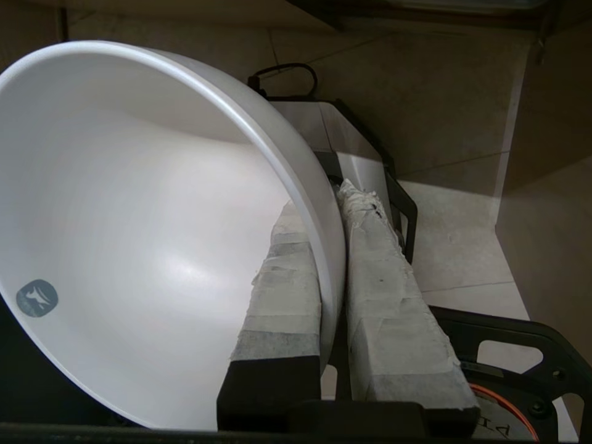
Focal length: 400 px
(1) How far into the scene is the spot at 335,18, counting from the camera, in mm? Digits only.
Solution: 852
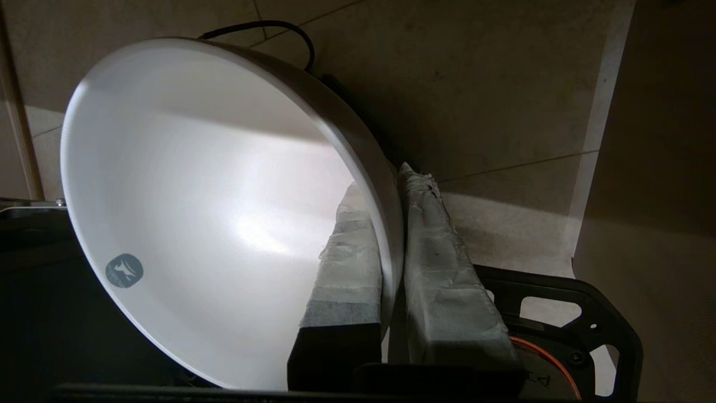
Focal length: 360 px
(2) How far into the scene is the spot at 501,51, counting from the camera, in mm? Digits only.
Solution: 558
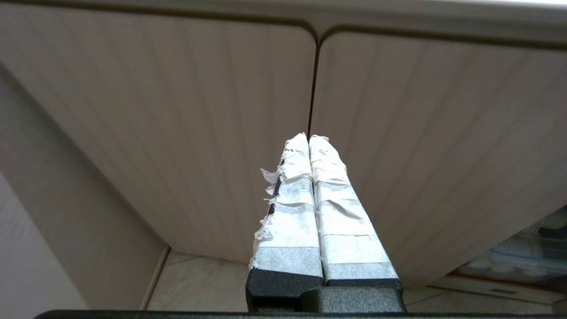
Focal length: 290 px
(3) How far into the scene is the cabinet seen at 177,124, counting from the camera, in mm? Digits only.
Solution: 429
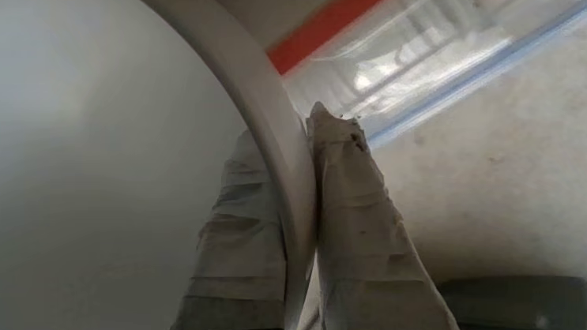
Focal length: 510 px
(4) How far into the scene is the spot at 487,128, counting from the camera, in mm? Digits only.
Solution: 626
